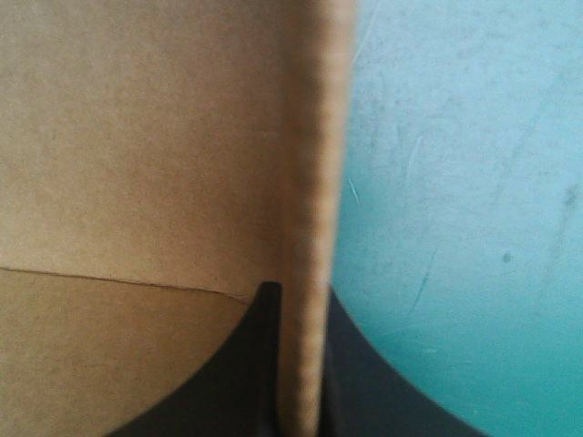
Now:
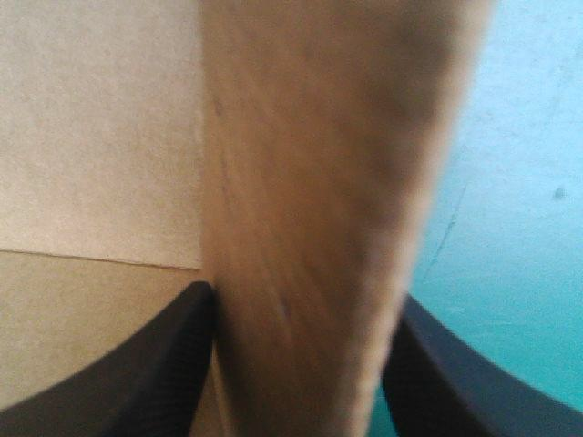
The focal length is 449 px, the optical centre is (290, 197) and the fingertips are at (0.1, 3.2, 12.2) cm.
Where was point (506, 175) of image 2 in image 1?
[466, 242]
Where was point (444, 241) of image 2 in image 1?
[420, 293]
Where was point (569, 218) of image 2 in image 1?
[515, 277]
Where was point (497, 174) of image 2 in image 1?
[459, 241]
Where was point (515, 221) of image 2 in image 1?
[474, 278]
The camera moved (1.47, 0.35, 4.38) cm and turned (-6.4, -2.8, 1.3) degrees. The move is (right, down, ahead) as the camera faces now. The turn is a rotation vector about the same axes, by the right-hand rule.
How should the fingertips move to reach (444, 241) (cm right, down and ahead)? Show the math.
In image 1: (420, 293)
Lens distortion: small
Without the rotation = (420, 293) rotated by (6.4, 2.8, -1.3) degrees = (443, 239)
Shift in y = 239 - 241 = -2 px, too small to triangulate
Estimated depth: about 16.8 cm
Right of the camera = (x - centre x) * depth / focal length = (444 - 290) * 16.8 / 449 = 5.8 cm
Down from the camera = (y - centre y) * depth / focal length = (241 - 197) * 16.8 / 449 = 1.6 cm
Offset = (right, down, depth) - fingertips = (5.8, 1.6, 16.8) - (0.1, 3.2, 12.2) = (5.7, -1.6, 4.6) cm
Between the fingers? no
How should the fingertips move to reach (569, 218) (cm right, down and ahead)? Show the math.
In image 1: (515, 277)
Lens distortion: small
Without the rotation = (515, 277) rotated by (6.4, 2.8, -1.3) degrees = (541, 222)
Shift in x = 541 - 569 = -28 px
Pixels from centre = 541 - 290 = 251 px
Depth = (focal length * move right - pixels from centre * move ahead) / shift = (449 * 1.47 - 251 * 4.38) / (-28) = (660.03 - 1099.38) / (-28) = -439.35 / (-28) = 15.7 cm
Right of the camera: about 9.6 cm
Down from the camera: about 0.8 cm
Offset = (right, down, depth) - fingertips = (9.6, 0.8, 15.7) - (0.1, 3.2, 12.2) = (9.5, -2.4, 3.5) cm
Between the fingers? no
